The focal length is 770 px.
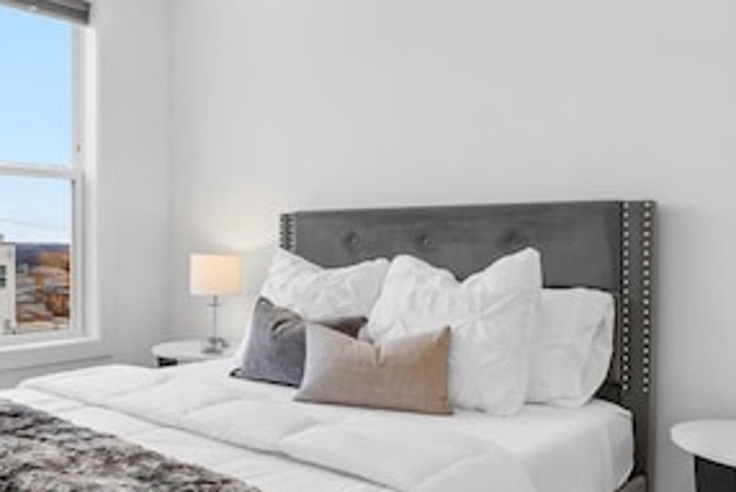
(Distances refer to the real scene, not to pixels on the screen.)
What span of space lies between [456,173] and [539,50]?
55 cm

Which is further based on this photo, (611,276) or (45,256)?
(45,256)

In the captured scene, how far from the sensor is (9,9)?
3.64m

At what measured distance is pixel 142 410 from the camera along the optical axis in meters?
2.20

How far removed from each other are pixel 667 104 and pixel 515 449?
1.34 m

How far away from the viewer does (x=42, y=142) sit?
3.85 meters

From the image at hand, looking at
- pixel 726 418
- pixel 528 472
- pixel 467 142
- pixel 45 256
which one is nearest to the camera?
pixel 528 472

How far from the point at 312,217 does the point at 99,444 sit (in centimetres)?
198

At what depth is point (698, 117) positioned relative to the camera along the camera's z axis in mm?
2793

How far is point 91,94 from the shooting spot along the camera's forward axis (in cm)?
402

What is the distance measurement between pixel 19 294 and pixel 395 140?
2.05 m

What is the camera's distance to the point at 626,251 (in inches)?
112

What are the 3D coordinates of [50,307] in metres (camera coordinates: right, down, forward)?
(-1.71, 0.33, 3.91)

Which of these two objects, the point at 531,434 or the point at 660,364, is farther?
the point at 660,364

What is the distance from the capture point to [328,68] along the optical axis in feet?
12.1

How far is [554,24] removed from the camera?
3.08 m

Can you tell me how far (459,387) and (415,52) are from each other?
153 centimetres

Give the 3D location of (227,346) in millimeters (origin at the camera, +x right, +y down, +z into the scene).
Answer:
(-741, 523, 3959)

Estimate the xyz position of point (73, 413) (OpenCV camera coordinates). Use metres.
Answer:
(-0.88, 0.50, 2.19)

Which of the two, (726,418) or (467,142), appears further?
(467,142)

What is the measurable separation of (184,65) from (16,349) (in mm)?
1838

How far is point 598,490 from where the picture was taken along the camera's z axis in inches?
98.1

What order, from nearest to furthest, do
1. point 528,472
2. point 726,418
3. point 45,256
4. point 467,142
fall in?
point 528,472 → point 726,418 → point 467,142 → point 45,256
